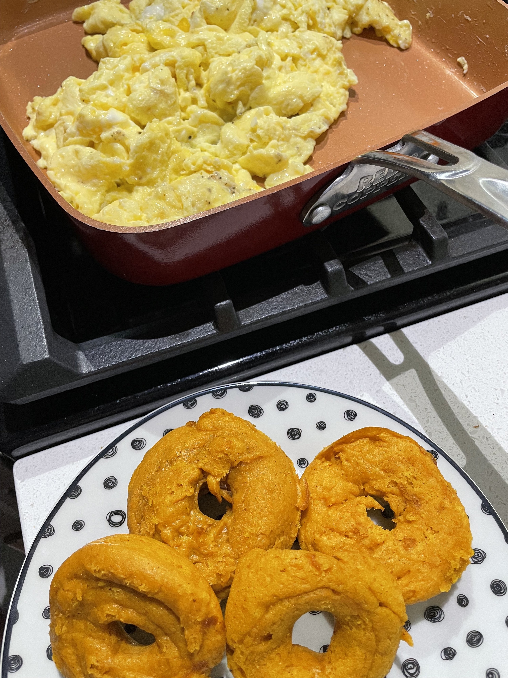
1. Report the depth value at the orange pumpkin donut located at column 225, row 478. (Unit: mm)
367 mm
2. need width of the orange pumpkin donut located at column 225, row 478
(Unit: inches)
3.1 in
